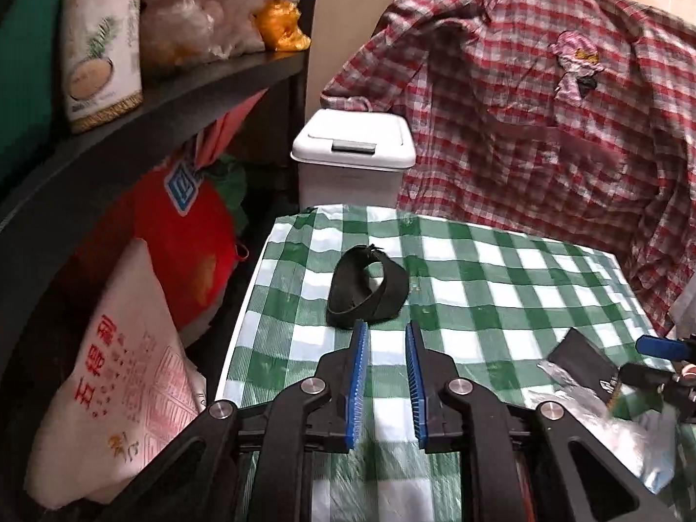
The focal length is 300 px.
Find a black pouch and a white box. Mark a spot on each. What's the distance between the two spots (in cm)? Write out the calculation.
Black pouch: at (594, 373), depth ≈ 21.2 cm
White box: at (350, 156), depth ≈ 41.9 cm
Offset in the image plane ≈ 35.1 cm
Depth offset = 41.9 - 21.2 = 20.7 cm
Total distance = sqrt(offset in the image plane^2 + depth offset^2) = sqrt(35.1^2 + 20.7^2) = 40.7 cm
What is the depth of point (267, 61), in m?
0.318
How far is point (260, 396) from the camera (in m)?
0.167
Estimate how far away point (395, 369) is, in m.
0.203
